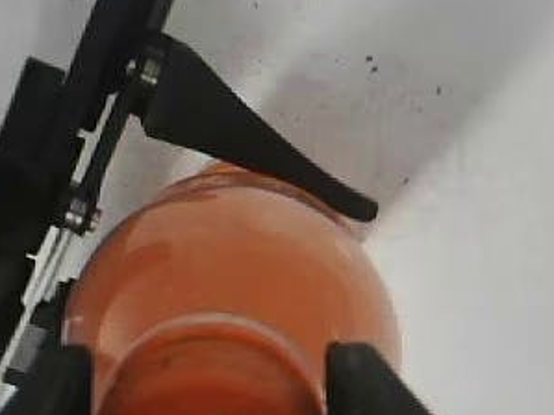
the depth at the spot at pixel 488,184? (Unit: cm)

33.6 centimetres.

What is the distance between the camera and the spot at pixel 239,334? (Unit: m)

0.111 metres.

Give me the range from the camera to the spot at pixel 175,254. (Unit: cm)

14.7 centimetres.

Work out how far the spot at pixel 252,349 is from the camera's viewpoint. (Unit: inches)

4.3 inches.

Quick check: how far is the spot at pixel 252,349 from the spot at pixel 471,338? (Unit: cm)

24.6 centimetres.

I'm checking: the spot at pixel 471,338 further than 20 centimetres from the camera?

Yes.

